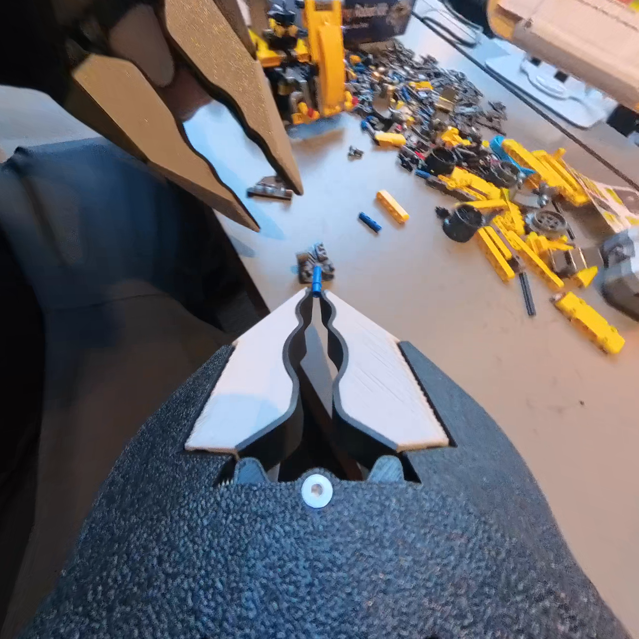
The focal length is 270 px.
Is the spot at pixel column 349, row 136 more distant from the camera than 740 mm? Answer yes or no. no
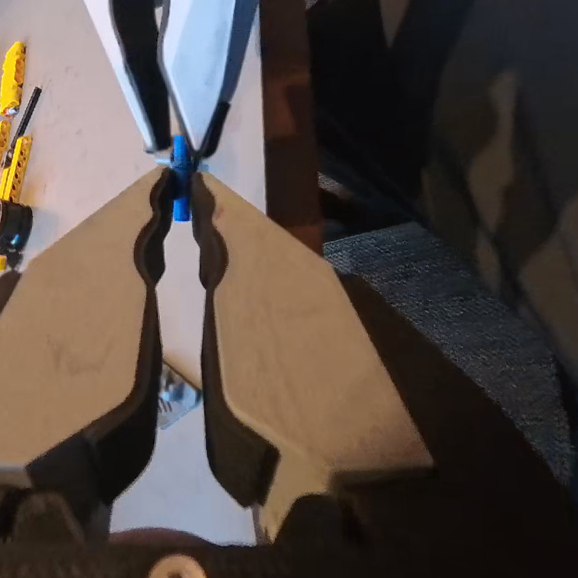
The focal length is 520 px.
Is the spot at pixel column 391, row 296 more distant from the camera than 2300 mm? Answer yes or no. no
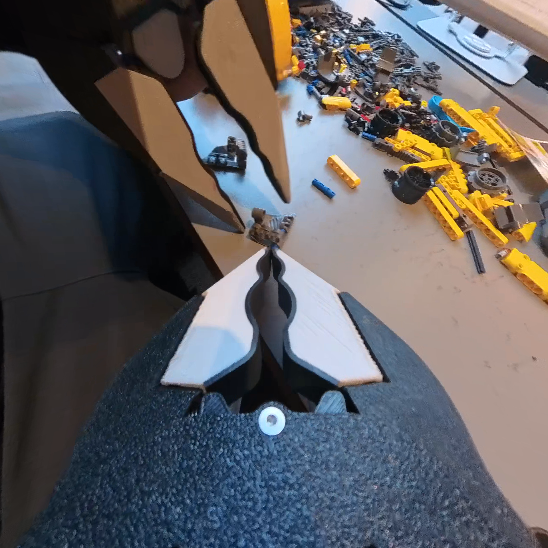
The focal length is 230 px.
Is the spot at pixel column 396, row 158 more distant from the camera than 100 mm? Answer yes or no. yes
